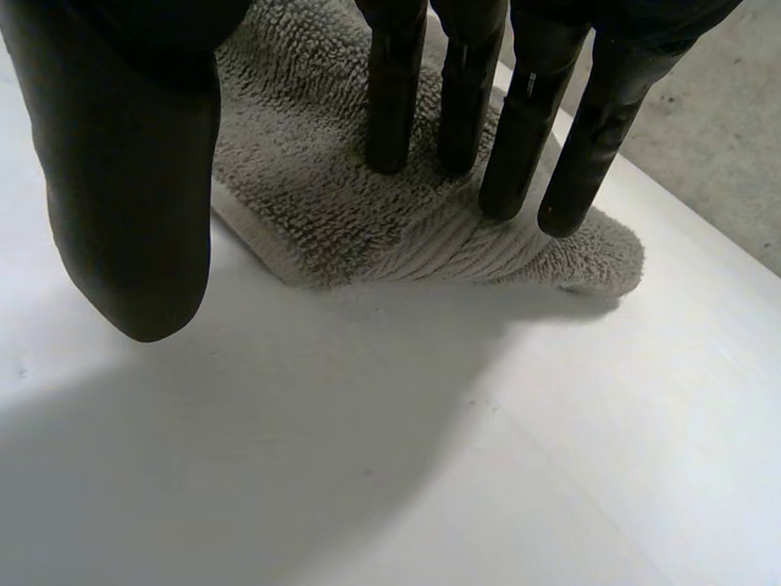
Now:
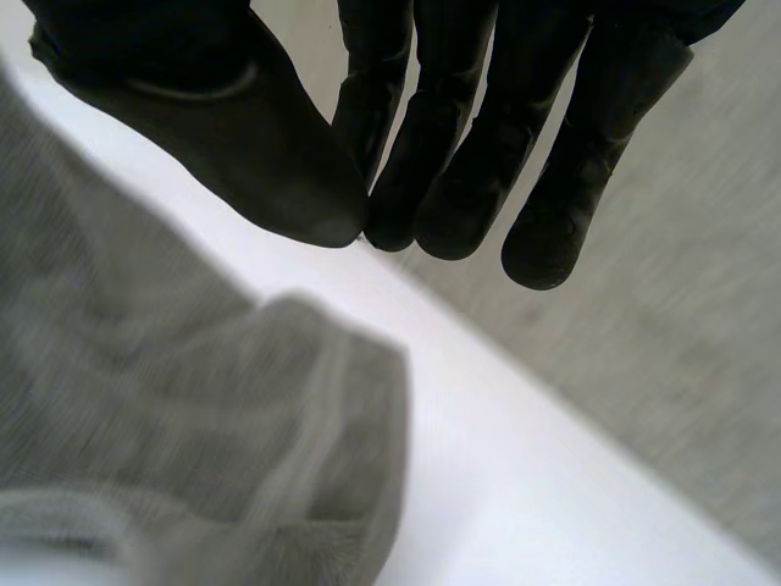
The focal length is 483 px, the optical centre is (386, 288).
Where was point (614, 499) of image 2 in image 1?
[767, 294]
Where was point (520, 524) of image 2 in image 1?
[686, 281]
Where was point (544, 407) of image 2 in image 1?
[676, 205]
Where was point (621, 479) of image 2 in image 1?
[768, 282]
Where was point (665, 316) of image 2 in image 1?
out of view
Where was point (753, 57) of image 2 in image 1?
out of view
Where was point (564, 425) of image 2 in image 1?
[699, 224]
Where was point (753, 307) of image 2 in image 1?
out of view
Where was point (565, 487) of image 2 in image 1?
[718, 269]
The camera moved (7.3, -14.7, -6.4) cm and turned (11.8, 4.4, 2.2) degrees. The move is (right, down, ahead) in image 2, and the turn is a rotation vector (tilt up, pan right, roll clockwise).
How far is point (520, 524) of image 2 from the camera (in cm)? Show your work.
In image 1: (686, 281)
Lens distortion: small
Without the rotation = (686, 281) rotated by (-11.8, -4.4, -2.2) degrees = (642, 369)
Parallax in y = 369 - 524 = -155 px
Pixels from centre = 369 - 288 = 81 px
Depth = (focal length * move down - pixels from centre * move ahead) / parallax = (483 * (-14.7) - 81 * (-6.4)) / (-155) = (-7100.1 - (-518.4)) / (-155) = -6581.7 / (-155) = 42.5 cm
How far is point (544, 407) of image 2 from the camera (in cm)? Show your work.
In image 1: (676, 205)
Lens distortion: small
Without the rotation = (676, 205) rotated by (-11.8, -4.4, -2.2) degrees = (622, 297)
Parallax in y = 297 - 407 = -110 px
Pixels from centre = 297 - 288 = 9 px
Depth = (focal length * move down - pixels from centre * move ahead) / parallax = (483 * (-14.7) - 9 * (-6.4)) / (-110) = (-7100.1 - (-57.6)) / (-110) = -7042.5 / (-110) = 64.0 cm
